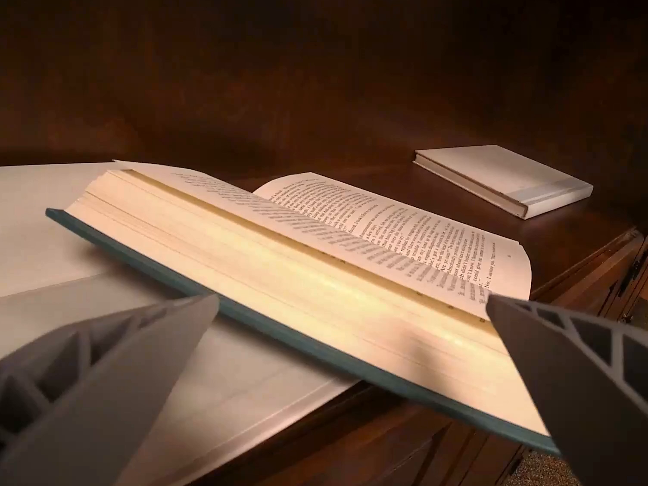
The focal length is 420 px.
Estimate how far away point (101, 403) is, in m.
0.067
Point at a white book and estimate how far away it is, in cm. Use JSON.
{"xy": [525, 188], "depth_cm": 57.6}
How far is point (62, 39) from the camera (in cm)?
29.8
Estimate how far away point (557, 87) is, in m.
0.700
